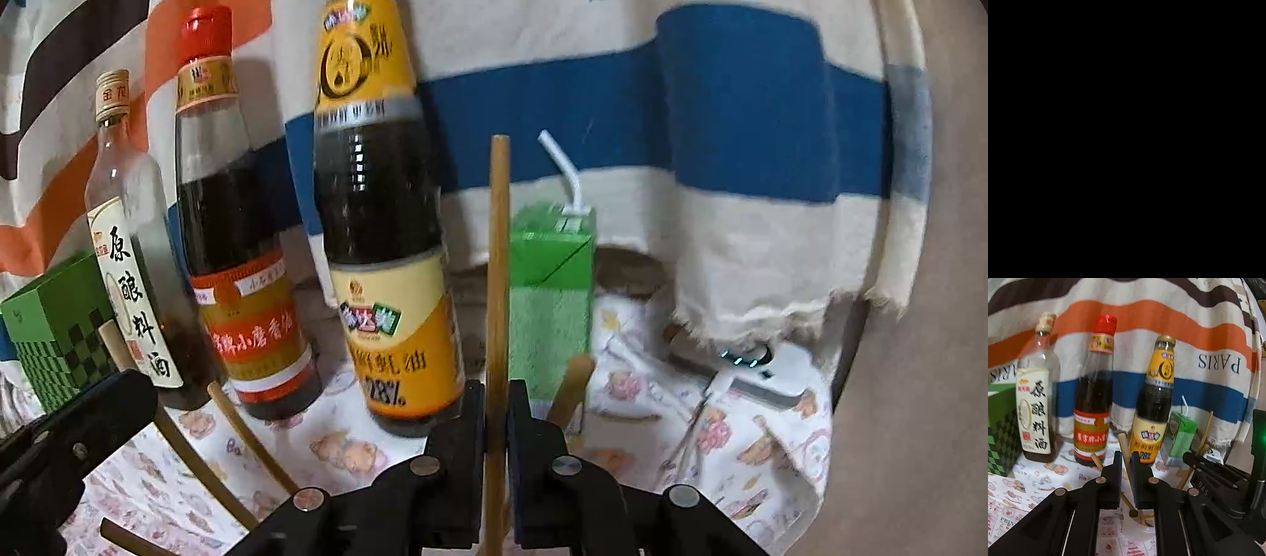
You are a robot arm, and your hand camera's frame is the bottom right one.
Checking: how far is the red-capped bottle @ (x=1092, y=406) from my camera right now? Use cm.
approximately 19 cm
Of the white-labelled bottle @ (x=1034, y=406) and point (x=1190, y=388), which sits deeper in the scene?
point (x=1190, y=388)
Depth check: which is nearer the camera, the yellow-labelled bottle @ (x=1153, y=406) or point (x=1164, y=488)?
point (x=1164, y=488)
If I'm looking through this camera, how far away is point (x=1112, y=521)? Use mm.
approximately 235 mm
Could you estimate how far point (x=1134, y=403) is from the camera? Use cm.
approximately 23 cm
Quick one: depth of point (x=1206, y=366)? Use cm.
approximately 25 cm
